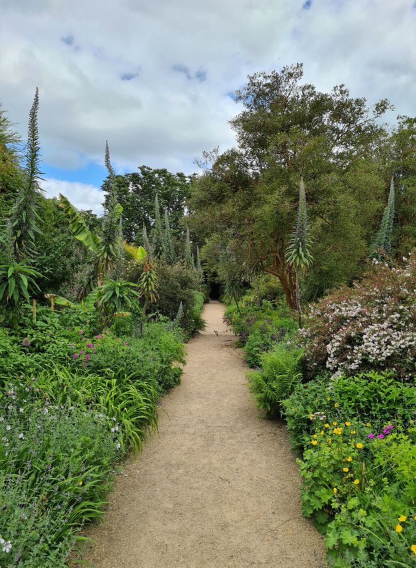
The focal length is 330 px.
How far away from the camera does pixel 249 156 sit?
1098cm

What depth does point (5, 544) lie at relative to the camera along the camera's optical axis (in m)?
2.01

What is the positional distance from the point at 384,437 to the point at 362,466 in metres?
0.56

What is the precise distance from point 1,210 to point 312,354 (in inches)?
297

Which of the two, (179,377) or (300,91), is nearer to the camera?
(179,377)

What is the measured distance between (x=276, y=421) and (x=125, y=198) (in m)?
35.1

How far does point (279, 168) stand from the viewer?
32.0ft

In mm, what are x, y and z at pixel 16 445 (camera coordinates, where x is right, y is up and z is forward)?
(-1735, -1461, 3021)

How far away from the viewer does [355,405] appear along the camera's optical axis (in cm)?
387

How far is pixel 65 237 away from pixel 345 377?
6861 mm

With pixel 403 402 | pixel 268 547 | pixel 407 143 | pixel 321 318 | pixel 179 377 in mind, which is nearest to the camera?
pixel 268 547

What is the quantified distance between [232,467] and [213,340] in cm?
838

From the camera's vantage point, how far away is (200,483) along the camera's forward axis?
12.4 ft

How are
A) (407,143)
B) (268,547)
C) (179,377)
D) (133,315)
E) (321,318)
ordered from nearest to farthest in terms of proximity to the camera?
(268,547), (321,318), (179,377), (133,315), (407,143)

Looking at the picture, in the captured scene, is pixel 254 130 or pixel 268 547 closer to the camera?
pixel 268 547

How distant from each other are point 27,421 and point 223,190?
30.1ft

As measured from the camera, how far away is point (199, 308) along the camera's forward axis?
656 inches

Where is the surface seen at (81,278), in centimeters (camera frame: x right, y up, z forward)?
(-344, 15, 909)

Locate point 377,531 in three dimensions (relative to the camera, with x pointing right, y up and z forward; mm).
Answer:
(1259, -1836, 2477)

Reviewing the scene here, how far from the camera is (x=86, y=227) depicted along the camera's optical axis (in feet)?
25.6

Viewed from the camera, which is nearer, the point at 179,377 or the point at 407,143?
the point at 179,377

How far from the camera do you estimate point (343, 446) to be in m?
3.18

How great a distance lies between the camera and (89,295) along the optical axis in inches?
287
